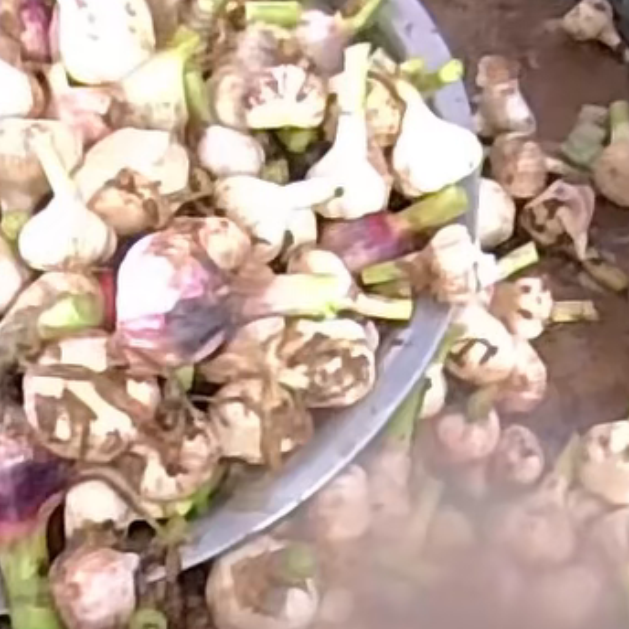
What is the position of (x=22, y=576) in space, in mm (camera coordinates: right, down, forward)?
(-143, 129, 521)

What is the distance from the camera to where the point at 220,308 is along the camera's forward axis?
1.620 feet

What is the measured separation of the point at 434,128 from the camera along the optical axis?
62.6 centimetres

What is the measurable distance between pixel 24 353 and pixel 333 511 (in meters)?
0.18

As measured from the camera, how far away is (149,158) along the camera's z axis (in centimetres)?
56.2

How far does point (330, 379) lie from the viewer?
1.823 ft

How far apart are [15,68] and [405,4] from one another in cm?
27.6

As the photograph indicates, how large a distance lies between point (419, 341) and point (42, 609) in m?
0.24

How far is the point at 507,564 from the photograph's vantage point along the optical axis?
0.64 meters

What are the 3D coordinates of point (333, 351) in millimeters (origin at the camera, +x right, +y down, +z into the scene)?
(11, 20, 565)

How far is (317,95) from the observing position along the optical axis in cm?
60.7

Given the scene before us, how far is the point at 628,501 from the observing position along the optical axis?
24.86 inches

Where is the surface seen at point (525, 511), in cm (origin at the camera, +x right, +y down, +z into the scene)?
(13.5, 12.5, 66.0)

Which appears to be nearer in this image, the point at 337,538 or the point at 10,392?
the point at 10,392

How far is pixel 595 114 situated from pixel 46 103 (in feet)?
1.57

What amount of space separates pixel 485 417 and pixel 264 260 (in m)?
0.19

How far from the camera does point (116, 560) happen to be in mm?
514

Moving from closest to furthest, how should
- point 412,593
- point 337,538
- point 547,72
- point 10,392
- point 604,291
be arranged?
point 10,392
point 337,538
point 412,593
point 604,291
point 547,72

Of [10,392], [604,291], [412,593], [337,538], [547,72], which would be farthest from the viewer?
[547,72]

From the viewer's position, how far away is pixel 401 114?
2.046 feet

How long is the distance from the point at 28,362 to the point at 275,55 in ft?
0.89

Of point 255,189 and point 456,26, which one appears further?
point 456,26

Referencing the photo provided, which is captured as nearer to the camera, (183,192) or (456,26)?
(183,192)
